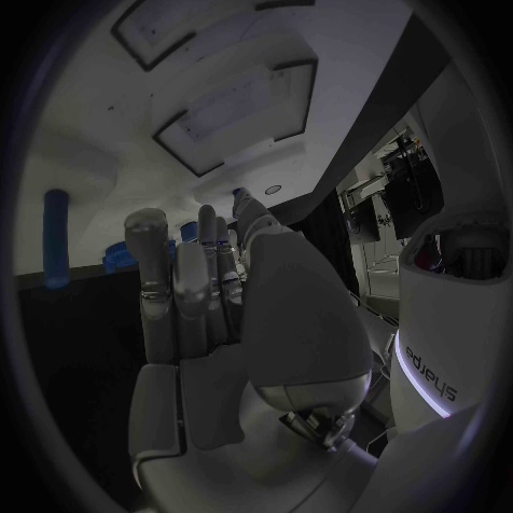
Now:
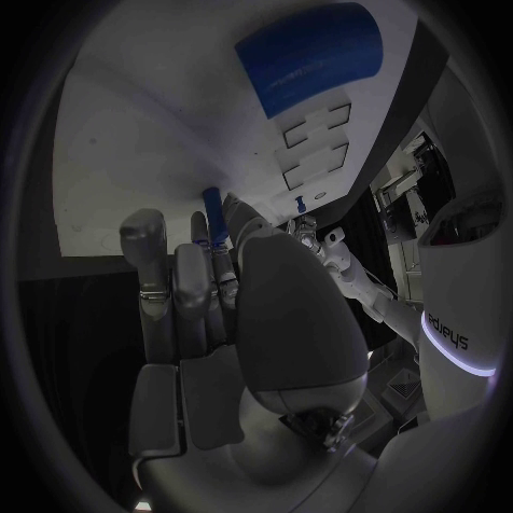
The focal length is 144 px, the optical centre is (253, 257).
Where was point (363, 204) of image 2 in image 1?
[328, 204]
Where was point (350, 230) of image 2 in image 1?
[314, 230]
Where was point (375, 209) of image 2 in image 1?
[340, 210]
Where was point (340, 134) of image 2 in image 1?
[294, 40]
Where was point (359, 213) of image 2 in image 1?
[323, 214]
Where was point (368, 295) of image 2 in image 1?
hidden
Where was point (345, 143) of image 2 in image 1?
[308, 71]
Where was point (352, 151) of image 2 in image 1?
[324, 120]
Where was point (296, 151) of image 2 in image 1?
[180, 81]
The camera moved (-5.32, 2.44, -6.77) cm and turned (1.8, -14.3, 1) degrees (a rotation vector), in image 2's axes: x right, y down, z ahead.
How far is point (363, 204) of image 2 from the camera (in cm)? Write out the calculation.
Match in image 1: (328, 204)
Lens distortion: too large to triangulate
Depth by eye ≈ 118.0 cm
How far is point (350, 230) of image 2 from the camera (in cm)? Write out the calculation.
Match in image 1: (314, 230)
Lens distortion: too large to triangulate
Depth by eye ≈ 121.6 cm
